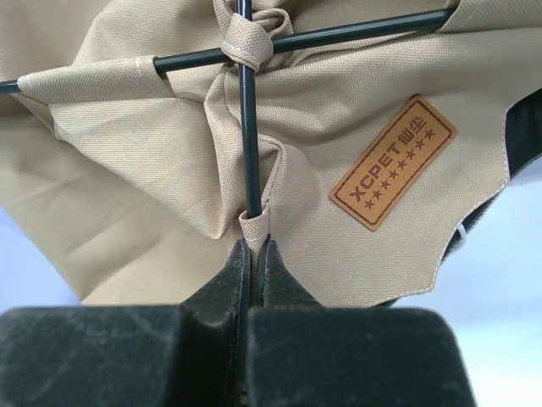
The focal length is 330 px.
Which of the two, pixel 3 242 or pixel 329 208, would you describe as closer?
pixel 329 208

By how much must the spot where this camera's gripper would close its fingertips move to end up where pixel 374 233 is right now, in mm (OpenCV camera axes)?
(60, -5, 28)

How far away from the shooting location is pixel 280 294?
3.44 inches

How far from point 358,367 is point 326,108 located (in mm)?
131

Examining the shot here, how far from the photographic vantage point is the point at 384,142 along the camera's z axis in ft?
0.55

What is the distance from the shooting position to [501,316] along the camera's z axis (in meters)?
0.46

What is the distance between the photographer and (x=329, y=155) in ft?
0.53

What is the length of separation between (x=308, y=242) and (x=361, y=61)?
0.09m

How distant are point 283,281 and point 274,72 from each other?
0.08 metres

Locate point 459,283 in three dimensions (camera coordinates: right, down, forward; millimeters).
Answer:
(286, 120, 507)

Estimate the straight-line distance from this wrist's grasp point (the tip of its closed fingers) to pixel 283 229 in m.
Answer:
0.01

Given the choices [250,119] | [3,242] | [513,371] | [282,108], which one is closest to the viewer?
[250,119]

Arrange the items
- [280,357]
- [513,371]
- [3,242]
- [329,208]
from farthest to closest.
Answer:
[3,242] → [513,371] → [329,208] → [280,357]

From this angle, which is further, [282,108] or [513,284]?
[513,284]

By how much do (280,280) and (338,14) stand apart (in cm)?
11.9

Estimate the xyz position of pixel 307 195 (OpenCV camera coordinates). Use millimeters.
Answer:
(16, -5, 159)

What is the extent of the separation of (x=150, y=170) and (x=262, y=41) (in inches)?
2.79

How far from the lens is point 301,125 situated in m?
0.15

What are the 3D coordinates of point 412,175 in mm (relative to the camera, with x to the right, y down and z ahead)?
(73, -16, 174)

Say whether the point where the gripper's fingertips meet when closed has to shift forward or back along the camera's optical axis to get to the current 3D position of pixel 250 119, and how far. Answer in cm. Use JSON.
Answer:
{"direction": "back", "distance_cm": 2.8}

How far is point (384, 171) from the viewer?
0.561ft

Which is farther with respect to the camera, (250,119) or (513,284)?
(513,284)

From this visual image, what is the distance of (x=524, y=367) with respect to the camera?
42.1 cm

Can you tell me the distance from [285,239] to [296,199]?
21mm

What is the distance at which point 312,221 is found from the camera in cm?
16.6

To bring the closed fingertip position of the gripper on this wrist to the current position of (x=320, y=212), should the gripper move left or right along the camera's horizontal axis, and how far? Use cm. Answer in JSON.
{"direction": "right", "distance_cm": 3.0}

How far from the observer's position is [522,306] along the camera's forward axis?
18.06 inches
